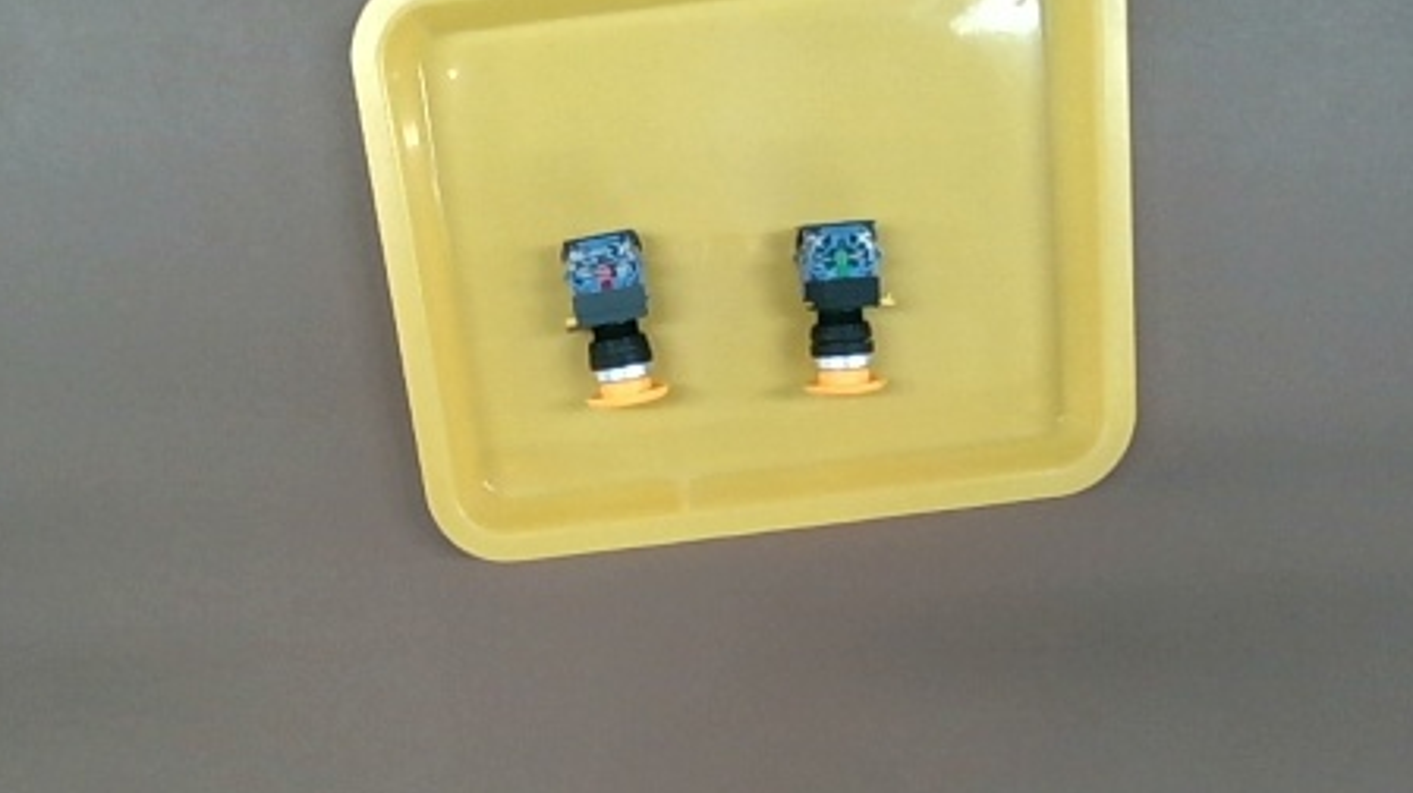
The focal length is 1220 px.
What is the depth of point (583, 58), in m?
0.547
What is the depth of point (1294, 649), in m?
0.616
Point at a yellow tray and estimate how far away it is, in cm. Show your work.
Position in the image: (907, 70)
Edges: (389, 275), (1129, 182)
Size in pixels = sqrt((1129 - 389)^2 + (275 - 182)^2) = 746 px
Physical size ≈ 33.0 cm
Depth = focal length * physical size / size in pixels = 1220 * 33.0 / 746 = 54.0 cm
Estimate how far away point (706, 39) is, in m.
0.545
